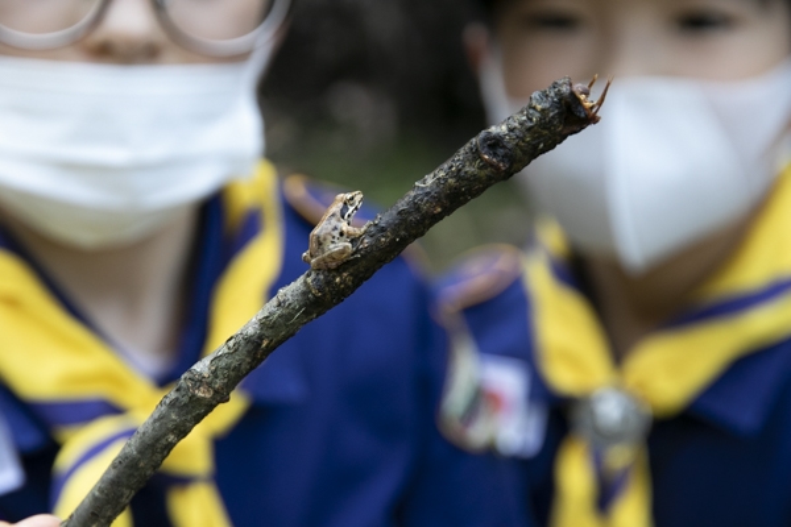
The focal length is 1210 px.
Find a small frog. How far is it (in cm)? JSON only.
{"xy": [335, 233], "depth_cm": 35.3}
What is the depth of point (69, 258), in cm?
52.1
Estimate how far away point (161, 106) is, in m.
0.49
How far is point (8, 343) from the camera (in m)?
0.48
